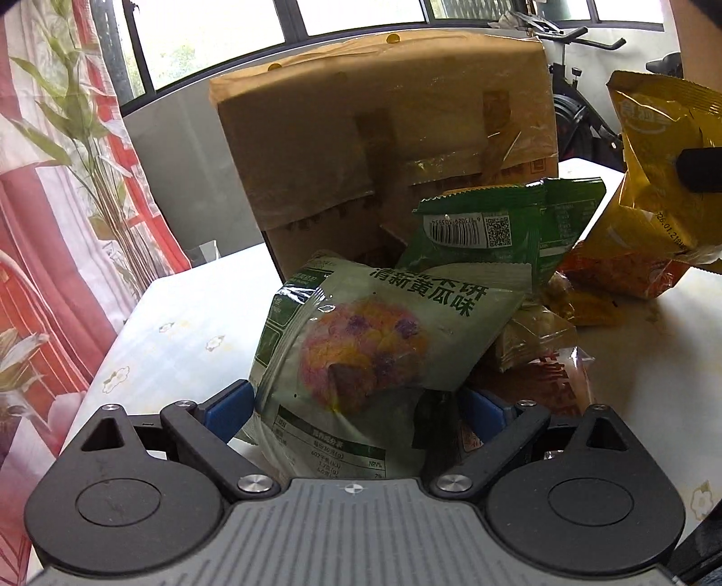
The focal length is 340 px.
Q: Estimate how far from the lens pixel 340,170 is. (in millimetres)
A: 248 millimetres.
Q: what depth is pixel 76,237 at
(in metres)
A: 0.405 metres.
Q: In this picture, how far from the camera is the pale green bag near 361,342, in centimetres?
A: 12.9 centimetres.
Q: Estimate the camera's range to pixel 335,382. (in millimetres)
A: 124 millimetres.
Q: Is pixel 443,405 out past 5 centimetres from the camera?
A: Yes.
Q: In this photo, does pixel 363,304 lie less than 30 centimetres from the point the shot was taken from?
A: Yes.
